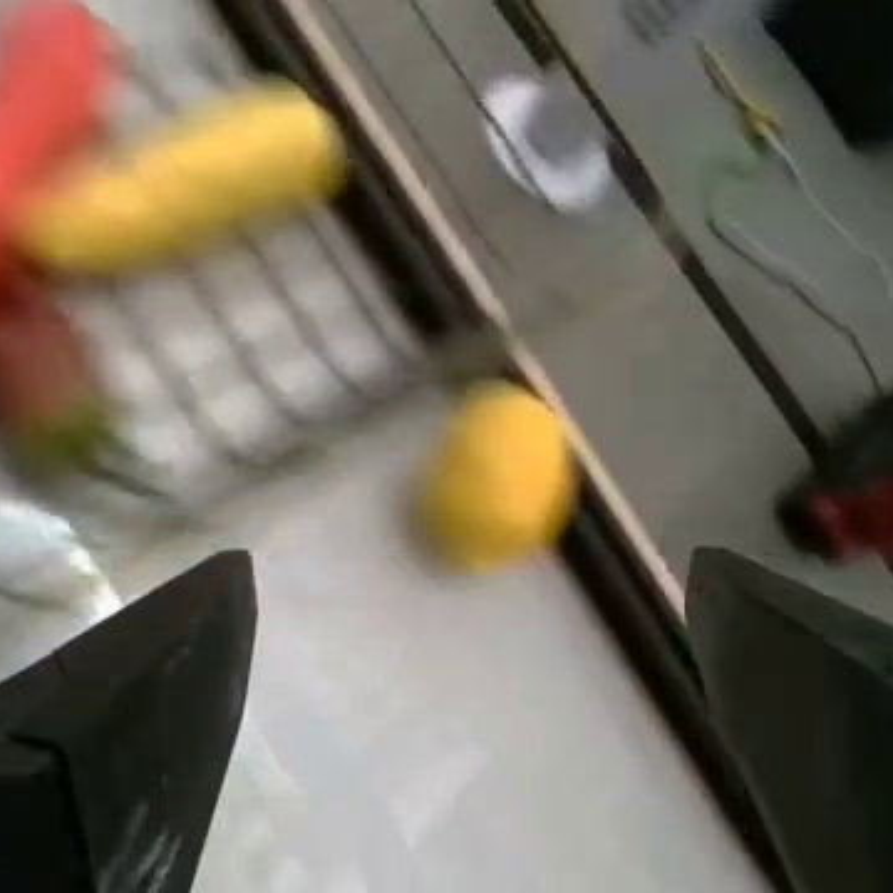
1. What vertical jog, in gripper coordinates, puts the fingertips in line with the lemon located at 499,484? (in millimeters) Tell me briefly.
Go 58 millimeters down.
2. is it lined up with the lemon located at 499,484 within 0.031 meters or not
No
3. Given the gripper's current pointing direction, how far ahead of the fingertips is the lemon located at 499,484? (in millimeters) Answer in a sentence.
Counting only the direction the gripper points, the lemon located at 499,484 is ahead of the jaw tips by 173 millimeters.
